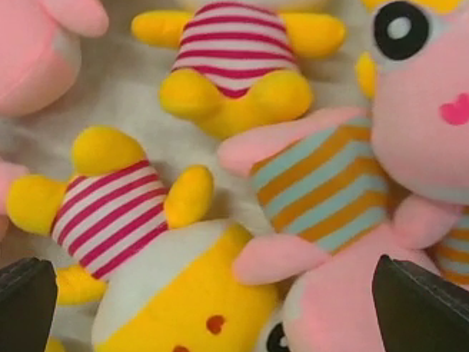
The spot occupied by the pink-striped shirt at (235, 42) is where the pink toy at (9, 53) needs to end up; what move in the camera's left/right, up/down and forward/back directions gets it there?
right by 14.8 cm; up by 0.5 cm; back by 1.0 cm
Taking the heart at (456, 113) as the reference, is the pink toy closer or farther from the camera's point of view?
farther
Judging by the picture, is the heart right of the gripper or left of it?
right
